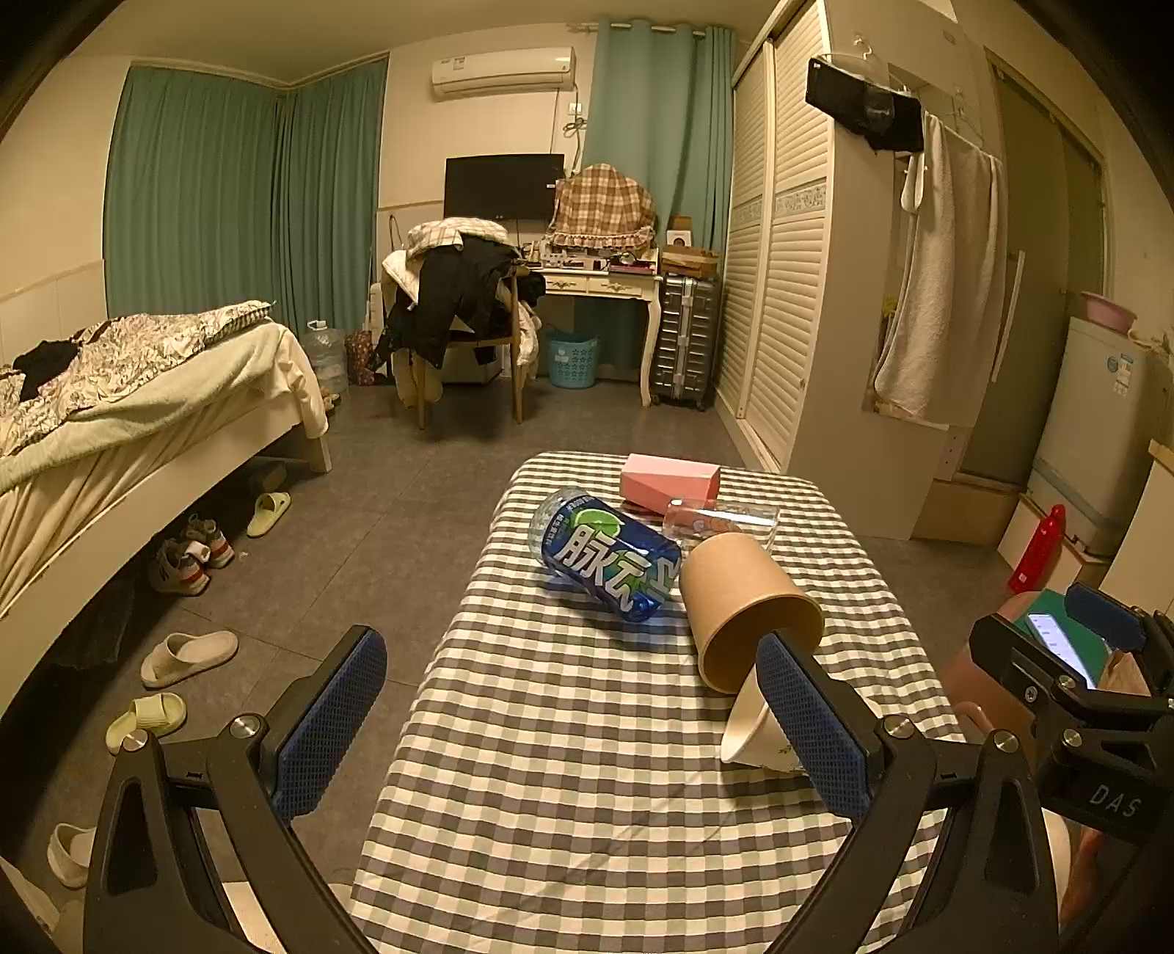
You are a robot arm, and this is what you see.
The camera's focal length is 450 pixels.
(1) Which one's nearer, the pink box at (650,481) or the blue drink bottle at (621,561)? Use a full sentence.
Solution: Between the pink box at (650,481) and the blue drink bottle at (621,561), the one closer to the camera is the blue drink bottle.
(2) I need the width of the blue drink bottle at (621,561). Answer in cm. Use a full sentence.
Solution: A grasp on the blue drink bottle at (621,561) requires a jaw opening of about 6.2 centimeters.
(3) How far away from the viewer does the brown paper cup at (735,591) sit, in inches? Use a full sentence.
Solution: The distance from the camera to the brown paper cup at (735,591) is 9.9 inches.
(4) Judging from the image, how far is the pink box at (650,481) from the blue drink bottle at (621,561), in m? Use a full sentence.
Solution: The distance from the pink box at (650,481) to the blue drink bottle at (621,561) is 0.157 meters.
